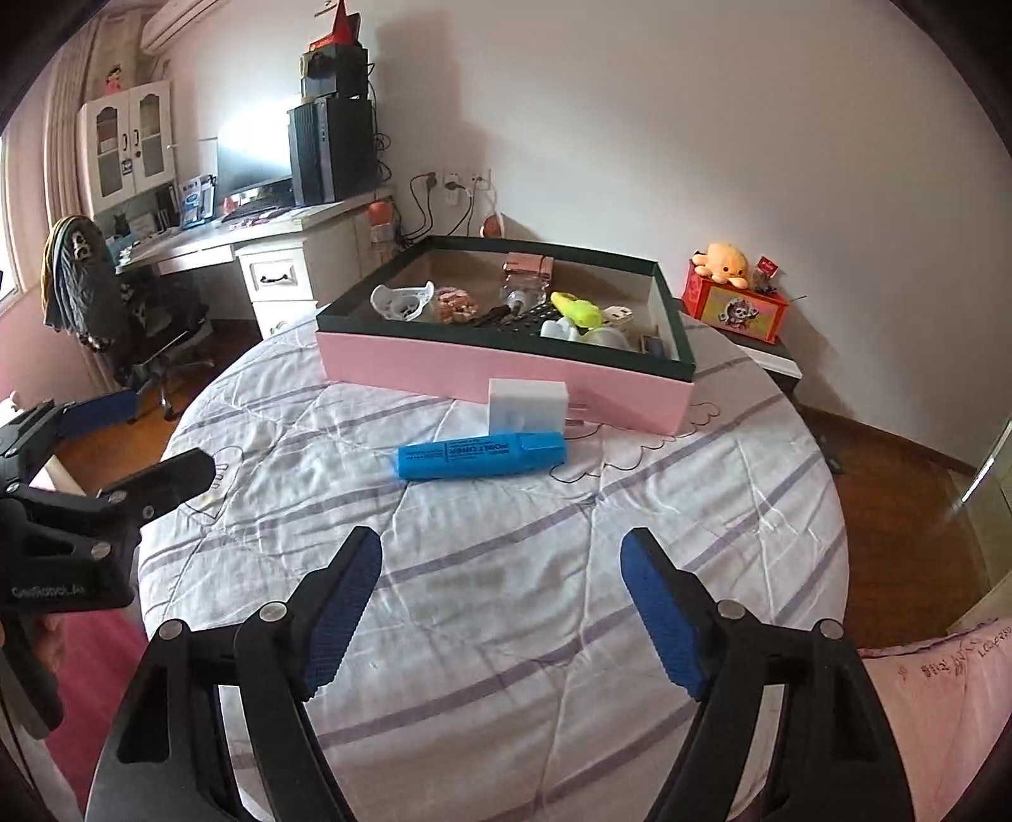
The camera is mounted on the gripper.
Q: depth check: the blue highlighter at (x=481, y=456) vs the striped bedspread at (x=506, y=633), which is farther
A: blue highlighter
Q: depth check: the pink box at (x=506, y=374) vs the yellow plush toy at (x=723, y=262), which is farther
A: yellow plush toy
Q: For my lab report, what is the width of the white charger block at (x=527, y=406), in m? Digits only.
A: 0.032
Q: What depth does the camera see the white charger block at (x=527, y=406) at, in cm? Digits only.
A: 23.4
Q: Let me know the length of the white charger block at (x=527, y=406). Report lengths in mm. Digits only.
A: 48
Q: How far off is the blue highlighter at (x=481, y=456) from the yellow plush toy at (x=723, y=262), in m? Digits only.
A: 1.130
